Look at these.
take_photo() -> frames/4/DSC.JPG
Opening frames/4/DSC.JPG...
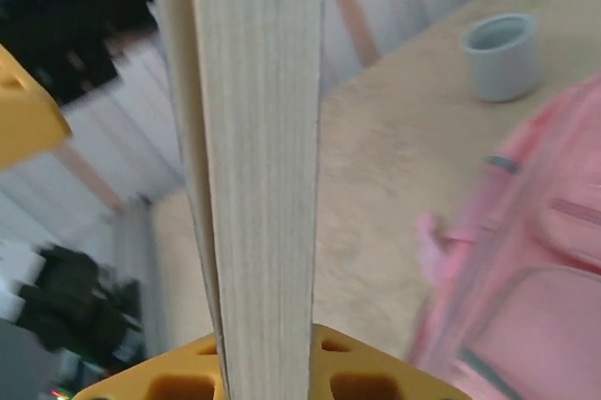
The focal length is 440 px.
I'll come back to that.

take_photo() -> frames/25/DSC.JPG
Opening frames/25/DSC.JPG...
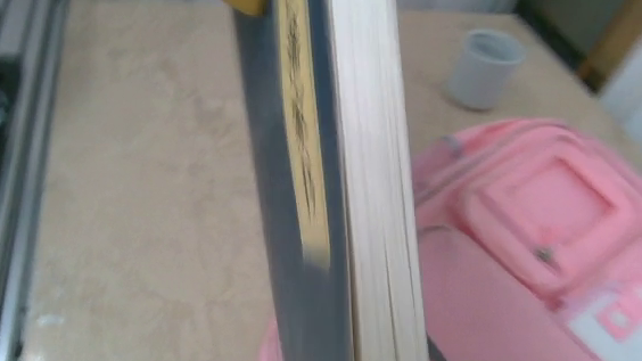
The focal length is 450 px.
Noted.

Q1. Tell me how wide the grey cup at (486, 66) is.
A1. approximately 0.067m

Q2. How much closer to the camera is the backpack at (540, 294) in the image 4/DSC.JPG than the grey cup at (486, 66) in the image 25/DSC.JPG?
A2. 0.238m

